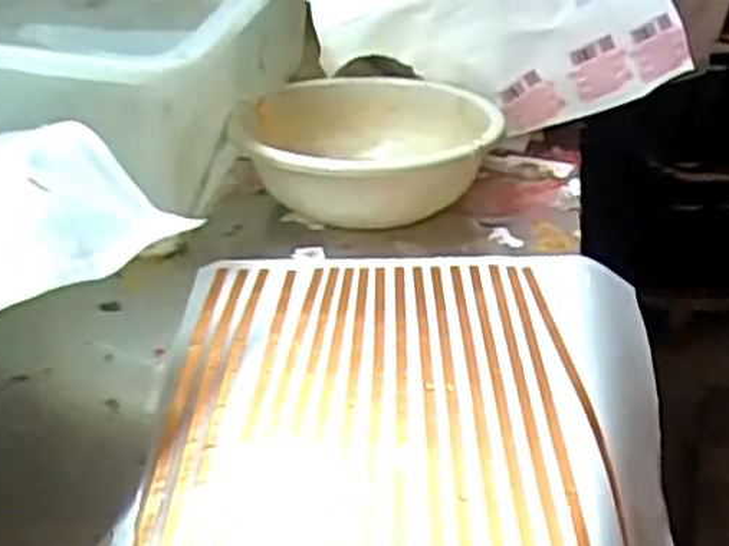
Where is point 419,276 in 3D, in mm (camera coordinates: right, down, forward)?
(36, 2, 601)

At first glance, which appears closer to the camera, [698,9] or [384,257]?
[384,257]

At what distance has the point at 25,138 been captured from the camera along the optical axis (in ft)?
1.514

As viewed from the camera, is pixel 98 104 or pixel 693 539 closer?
pixel 98 104

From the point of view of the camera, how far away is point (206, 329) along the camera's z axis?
52.8 centimetres

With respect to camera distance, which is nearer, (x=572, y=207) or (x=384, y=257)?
(x=384, y=257)

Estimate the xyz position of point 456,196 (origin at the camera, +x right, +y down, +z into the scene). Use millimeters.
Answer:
(65, -54, 652)

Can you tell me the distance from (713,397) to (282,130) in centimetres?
81.0

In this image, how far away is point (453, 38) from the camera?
0.705 meters

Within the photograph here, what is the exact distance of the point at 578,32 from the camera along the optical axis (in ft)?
2.307

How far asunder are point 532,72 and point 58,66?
365mm

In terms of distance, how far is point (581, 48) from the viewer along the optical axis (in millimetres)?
709

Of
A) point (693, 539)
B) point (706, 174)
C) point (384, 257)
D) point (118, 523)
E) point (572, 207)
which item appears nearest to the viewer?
point (118, 523)

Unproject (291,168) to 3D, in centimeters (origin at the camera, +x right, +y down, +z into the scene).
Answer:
(-4.7, -6.7, 59.5)

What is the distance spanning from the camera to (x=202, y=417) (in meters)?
0.469

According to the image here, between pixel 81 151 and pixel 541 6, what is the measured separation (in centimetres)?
39.1

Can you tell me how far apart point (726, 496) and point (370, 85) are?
0.698 metres

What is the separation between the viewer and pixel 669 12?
27.42 inches

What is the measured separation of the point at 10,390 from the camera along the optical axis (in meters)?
0.487

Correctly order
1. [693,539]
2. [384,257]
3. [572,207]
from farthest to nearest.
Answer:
[693,539] > [572,207] > [384,257]

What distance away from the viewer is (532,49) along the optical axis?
70.3cm

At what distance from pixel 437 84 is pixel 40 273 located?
40.7cm

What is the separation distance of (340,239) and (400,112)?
169 millimetres
